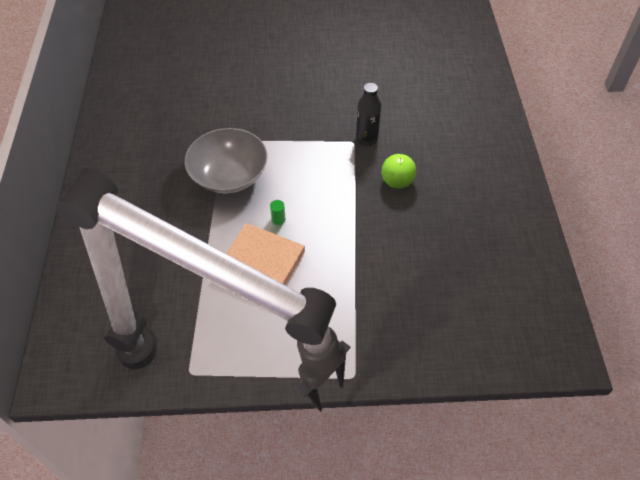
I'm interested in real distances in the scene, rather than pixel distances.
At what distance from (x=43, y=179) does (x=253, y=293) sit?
2.510ft

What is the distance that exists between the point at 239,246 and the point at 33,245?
0.415 m

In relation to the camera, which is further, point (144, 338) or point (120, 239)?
point (120, 239)

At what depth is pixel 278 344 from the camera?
1270mm

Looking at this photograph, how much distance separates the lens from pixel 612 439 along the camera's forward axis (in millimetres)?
2098

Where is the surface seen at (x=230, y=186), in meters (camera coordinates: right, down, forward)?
(-0.203, -0.121, 1.493)

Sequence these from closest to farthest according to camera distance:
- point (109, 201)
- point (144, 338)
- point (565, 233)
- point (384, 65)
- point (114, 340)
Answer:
point (109, 201), point (114, 340), point (144, 338), point (384, 65), point (565, 233)

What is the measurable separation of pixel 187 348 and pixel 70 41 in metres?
0.845

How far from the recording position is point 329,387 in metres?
1.220

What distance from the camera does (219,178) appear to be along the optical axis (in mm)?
1507

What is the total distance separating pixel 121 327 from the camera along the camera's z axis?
1126mm

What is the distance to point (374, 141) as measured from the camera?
156.3cm

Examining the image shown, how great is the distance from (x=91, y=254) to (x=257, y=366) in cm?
43.7

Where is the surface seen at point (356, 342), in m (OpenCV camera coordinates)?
(0.071, 0.198, 1.272)

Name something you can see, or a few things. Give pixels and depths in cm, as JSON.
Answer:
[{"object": "box", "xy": [267, 252], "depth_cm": 136.4}, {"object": "bowl", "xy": [226, 160], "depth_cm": 153.7}]

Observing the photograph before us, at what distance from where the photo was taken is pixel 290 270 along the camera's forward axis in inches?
52.80

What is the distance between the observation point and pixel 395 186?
4.798ft
